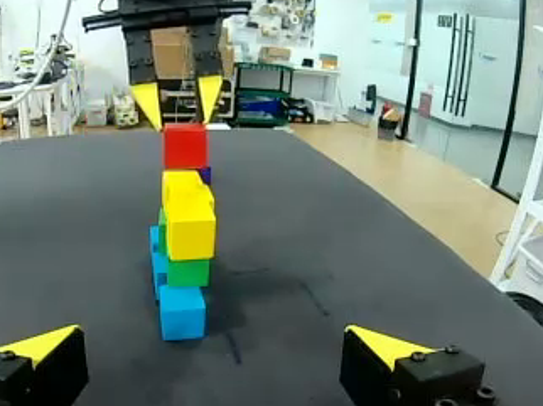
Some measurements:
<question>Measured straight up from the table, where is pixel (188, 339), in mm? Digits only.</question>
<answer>0</answer>
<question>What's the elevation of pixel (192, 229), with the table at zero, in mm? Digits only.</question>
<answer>81</answer>
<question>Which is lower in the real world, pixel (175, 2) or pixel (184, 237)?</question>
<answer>pixel (184, 237)</answer>
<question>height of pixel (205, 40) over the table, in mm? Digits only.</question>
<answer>199</answer>
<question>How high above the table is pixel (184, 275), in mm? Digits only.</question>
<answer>40</answer>
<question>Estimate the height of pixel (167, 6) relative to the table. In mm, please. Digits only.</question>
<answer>226</answer>
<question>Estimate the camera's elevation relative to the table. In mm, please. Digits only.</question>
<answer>194</answer>
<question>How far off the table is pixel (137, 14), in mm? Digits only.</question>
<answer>220</answer>
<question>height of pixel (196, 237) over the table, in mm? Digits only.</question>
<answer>74</answer>
